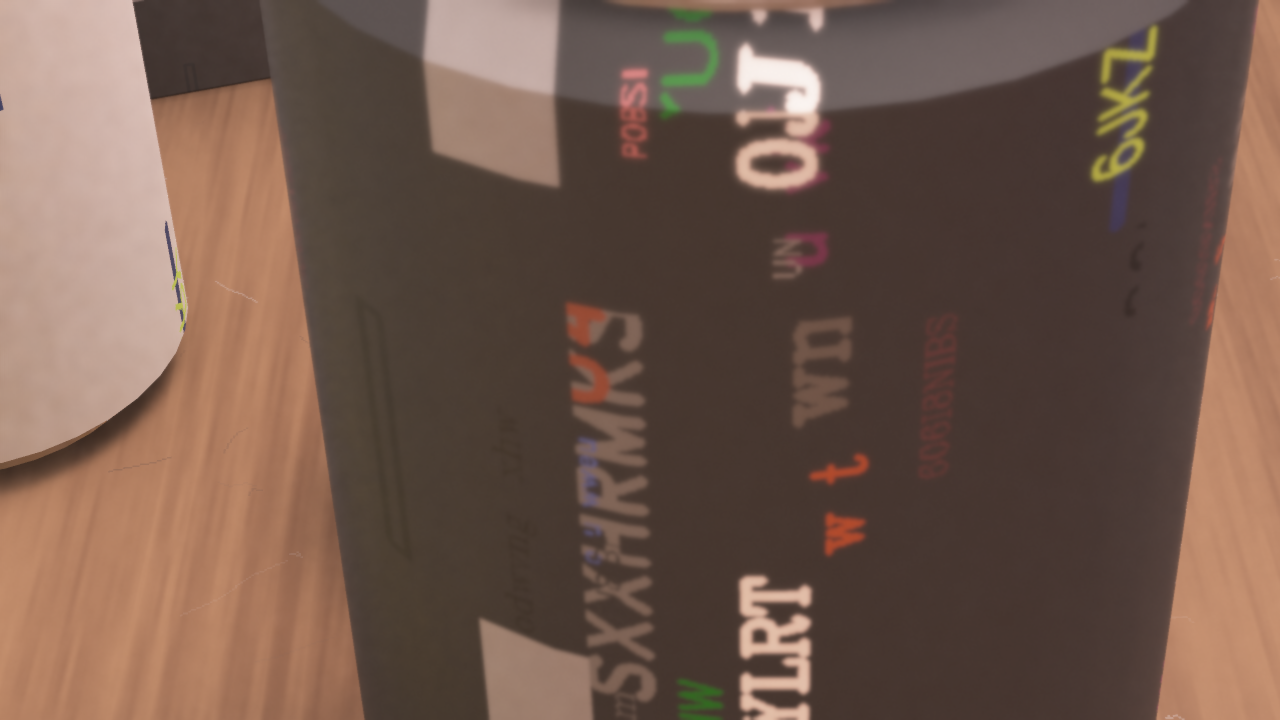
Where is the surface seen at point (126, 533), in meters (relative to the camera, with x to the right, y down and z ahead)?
(-0.070, 0.024, 0.340)

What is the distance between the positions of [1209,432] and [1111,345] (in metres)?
0.155

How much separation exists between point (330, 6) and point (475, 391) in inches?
1.31

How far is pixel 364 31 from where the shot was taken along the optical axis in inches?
7.30

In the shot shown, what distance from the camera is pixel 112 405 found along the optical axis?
35.0 centimetres

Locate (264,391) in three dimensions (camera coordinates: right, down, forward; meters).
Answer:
(-0.055, 0.005, 0.363)

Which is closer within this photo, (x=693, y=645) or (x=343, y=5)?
(x=343, y=5)

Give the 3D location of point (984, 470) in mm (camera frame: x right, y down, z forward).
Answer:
(28, 9, 201)

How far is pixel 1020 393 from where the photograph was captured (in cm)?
19.7

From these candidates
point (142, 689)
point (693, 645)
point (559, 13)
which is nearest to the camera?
point (559, 13)

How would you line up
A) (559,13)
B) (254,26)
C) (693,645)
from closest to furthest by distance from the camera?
(559,13)
(693,645)
(254,26)

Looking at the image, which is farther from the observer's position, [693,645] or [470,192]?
[693,645]

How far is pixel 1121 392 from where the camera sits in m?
0.206

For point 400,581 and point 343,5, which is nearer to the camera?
point 343,5

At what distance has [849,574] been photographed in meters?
0.204

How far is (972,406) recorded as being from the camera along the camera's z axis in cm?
19.6

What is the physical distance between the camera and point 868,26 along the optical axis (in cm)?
17.6

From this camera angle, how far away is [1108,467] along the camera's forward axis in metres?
0.211

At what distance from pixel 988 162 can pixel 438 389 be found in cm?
5.0

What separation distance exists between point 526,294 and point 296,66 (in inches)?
1.09

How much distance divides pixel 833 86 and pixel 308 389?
20.0cm

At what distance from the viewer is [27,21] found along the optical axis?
310mm
